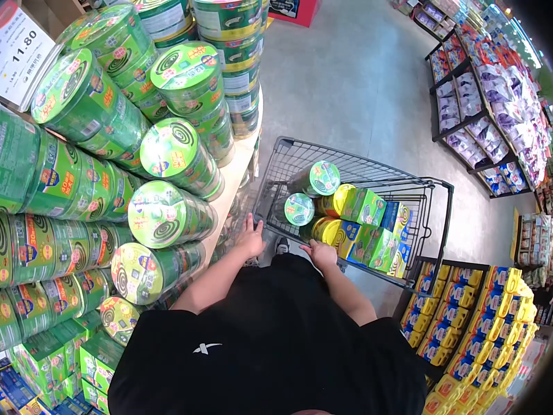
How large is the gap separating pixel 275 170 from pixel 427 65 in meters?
2.62

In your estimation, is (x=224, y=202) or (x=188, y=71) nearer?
(x=188, y=71)

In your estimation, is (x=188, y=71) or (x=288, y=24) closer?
(x=188, y=71)

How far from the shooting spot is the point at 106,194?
0.31m

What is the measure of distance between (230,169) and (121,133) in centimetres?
51.5

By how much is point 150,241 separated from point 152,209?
0.212ft

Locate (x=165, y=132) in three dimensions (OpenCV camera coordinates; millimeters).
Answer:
(-231, -161, 383)

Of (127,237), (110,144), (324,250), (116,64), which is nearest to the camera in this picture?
(116,64)

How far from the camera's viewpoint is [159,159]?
1.238 feet

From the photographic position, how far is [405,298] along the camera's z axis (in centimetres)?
140.8

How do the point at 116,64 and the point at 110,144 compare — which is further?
the point at 110,144

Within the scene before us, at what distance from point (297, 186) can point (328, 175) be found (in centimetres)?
17.6

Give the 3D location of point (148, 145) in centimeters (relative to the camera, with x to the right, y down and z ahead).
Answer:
(-26.5, -13.1, 37.4)

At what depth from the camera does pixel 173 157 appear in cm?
38.5

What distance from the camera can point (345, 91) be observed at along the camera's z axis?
1.60 meters

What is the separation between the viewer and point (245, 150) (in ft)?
2.64

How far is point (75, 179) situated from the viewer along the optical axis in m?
0.22

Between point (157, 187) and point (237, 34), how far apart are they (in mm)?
347

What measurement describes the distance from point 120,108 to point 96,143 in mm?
76

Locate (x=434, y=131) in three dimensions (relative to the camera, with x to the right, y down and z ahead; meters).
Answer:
(1.617, -0.751, 1.605)

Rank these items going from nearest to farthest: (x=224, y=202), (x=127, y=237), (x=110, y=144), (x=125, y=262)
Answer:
(x=110, y=144), (x=125, y=262), (x=127, y=237), (x=224, y=202)

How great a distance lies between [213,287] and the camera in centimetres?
41.8

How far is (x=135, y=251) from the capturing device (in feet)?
1.17
